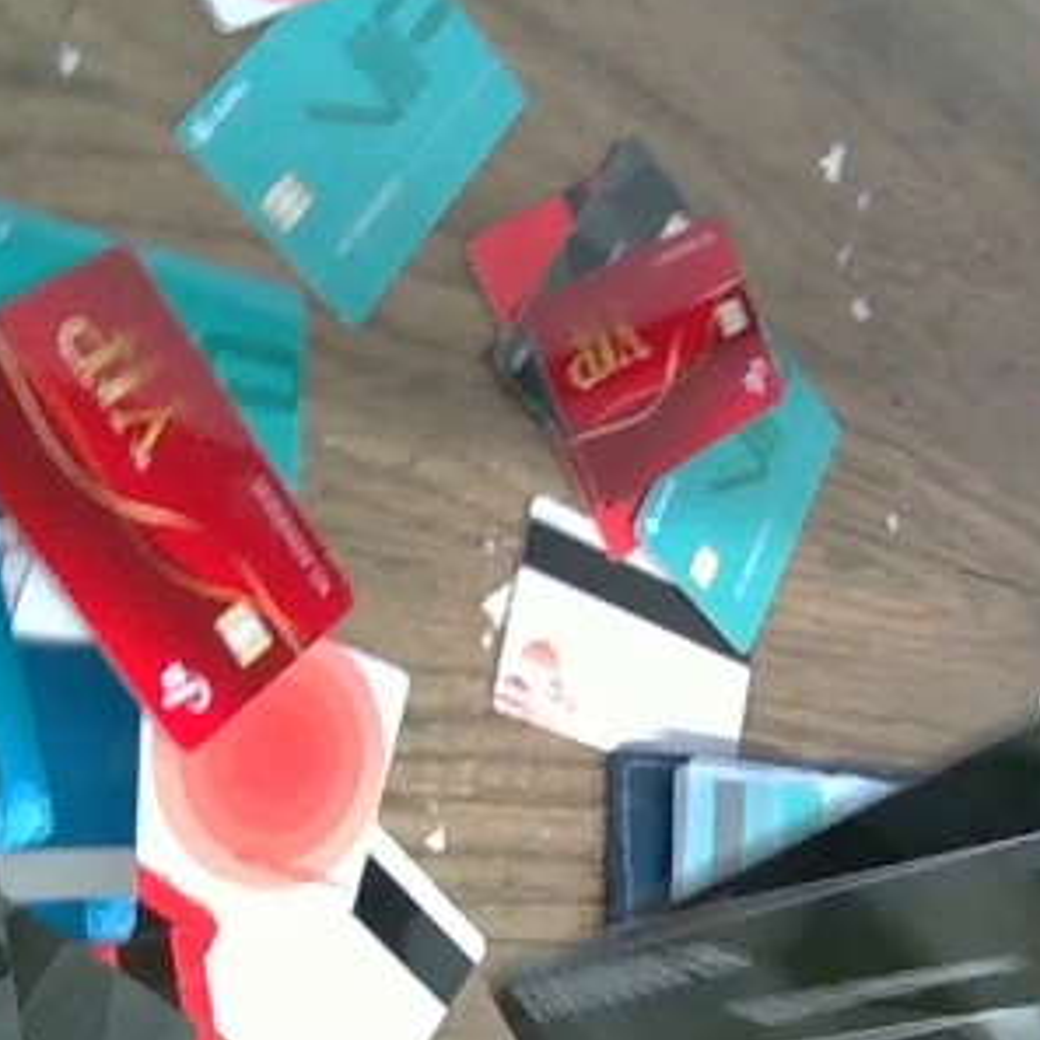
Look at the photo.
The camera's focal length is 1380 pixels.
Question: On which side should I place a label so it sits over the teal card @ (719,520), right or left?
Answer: right

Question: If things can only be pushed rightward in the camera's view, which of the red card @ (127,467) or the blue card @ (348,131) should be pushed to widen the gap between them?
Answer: the blue card

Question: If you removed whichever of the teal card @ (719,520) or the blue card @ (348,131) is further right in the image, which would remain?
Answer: the blue card

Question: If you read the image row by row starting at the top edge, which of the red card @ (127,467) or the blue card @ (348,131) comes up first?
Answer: the blue card

